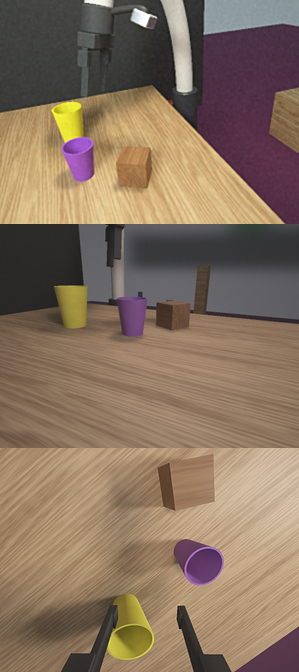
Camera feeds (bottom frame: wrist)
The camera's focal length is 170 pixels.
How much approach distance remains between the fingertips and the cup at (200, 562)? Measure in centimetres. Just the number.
14.4
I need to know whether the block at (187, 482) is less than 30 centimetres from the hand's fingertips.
yes
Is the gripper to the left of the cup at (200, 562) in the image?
yes
